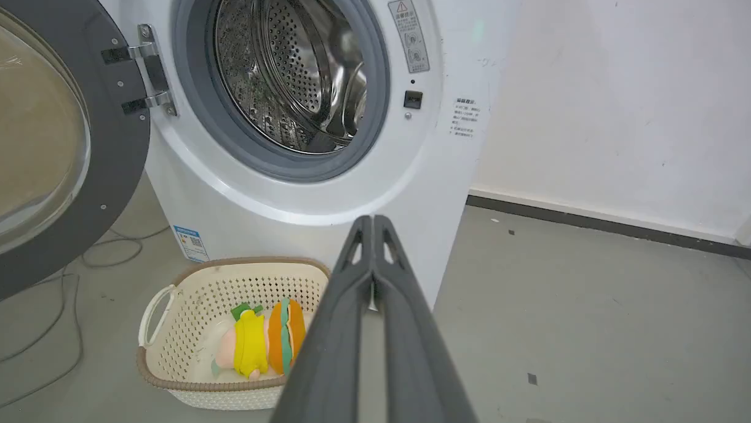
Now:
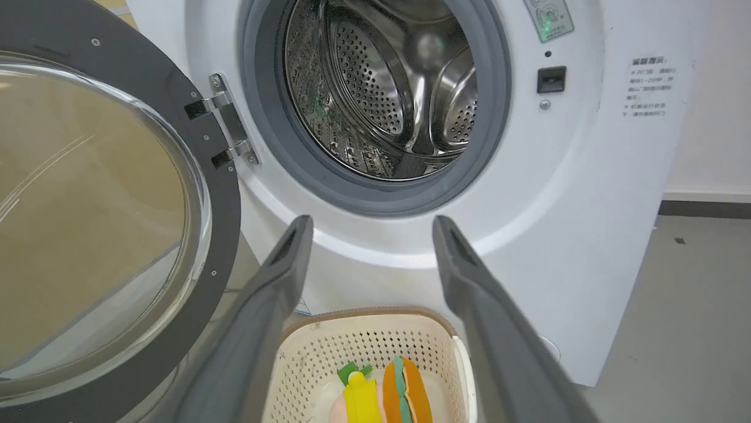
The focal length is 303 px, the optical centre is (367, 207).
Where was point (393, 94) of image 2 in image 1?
[315, 75]
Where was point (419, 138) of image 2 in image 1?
[333, 120]
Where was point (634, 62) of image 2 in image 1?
[457, 100]
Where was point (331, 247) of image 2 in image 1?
[238, 201]
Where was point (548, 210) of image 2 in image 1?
[403, 190]
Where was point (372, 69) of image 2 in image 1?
[299, 48]
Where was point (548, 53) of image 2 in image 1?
[412, 81]
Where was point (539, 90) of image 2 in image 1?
[405, 105]
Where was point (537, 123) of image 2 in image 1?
[402, 128]
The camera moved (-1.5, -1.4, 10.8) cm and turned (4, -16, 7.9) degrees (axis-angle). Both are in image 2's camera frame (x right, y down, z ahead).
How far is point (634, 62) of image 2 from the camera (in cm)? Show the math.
Match in image 1: (457, 100)
Lens distortion: too large to triangulate
Depth ≈ 21.8 cm
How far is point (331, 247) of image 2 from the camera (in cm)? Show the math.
Match in image 1: (238, 201)
Lens distortion: small
Corrected for the turn = (238, 201) rotated by (-4, 16, -7.9) degrees = (331, 233)
Disparity in y = 233 - 247 = -14 px
Pixels from centre = 233 - 207 = 26 px
Depth = (focal length × move down - pixels from centre × move ahead) / disparity = (303 × (-1.4) - 26 × 10.8) / (-14) = (-424.2 - 280.8) / (-14) = -705 / (-14) = 50.4 cm
